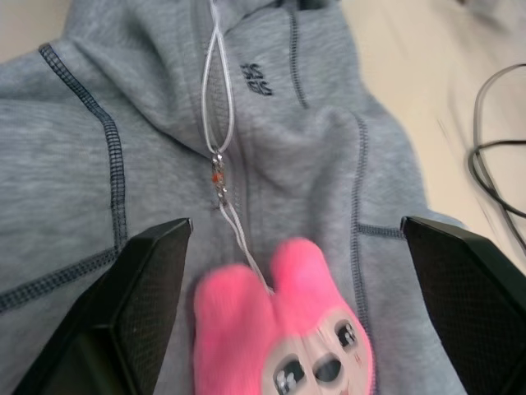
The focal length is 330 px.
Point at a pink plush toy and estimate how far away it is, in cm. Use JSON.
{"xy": [292, 341], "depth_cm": 12.3}
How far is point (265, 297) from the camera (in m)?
0.133
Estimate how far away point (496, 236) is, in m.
0.289
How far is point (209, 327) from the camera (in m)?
0.126
